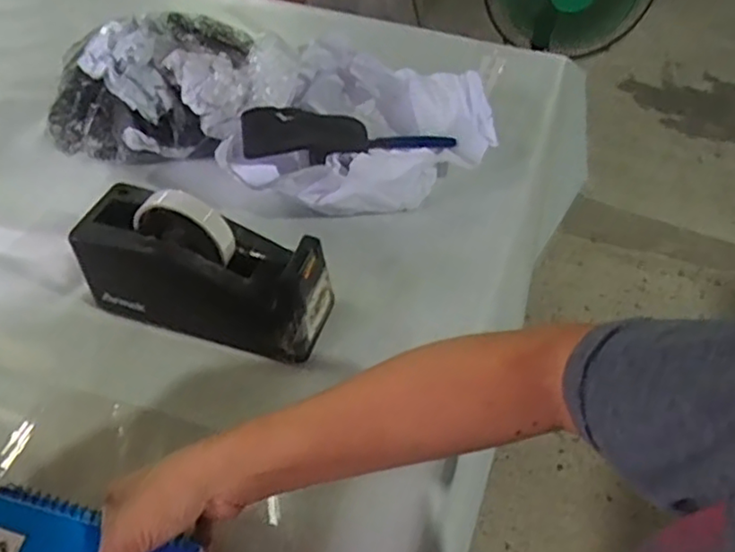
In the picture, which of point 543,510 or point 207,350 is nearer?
point 207,350

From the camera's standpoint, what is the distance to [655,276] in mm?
1680

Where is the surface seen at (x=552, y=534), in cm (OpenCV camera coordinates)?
(35.7, 49.9, 124.7)

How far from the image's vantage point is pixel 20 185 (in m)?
0.660

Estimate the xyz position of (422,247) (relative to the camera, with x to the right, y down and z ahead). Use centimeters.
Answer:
(5.6, -2.9, 65.6)

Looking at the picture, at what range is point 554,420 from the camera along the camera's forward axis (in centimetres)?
35.5

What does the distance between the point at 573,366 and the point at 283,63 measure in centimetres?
44.1

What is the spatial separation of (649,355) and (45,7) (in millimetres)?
975

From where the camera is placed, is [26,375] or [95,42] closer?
[26,375]

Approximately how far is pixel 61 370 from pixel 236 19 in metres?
0.646

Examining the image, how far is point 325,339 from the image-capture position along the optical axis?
0.563 m

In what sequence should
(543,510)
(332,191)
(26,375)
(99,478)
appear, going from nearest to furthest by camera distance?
1. (99,478)
2. (26,375)
3. (332,191)
4. (543,510)

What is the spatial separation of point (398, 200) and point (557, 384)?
1.098 ft

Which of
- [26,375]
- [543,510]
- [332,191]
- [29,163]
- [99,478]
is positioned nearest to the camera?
[99,478]

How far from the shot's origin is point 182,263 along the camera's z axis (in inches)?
20.02

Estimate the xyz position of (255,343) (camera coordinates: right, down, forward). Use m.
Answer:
(-0.093, 0.056, 0.536)

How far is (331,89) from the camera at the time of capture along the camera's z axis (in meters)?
0.735

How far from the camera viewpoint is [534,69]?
0.905 metres

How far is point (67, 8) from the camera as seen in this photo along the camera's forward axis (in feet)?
3.093

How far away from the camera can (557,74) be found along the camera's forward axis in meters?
0.900

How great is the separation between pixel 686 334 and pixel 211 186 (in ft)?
1.691

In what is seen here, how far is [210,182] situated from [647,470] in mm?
526

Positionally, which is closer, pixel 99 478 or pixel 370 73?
pixel 99 478
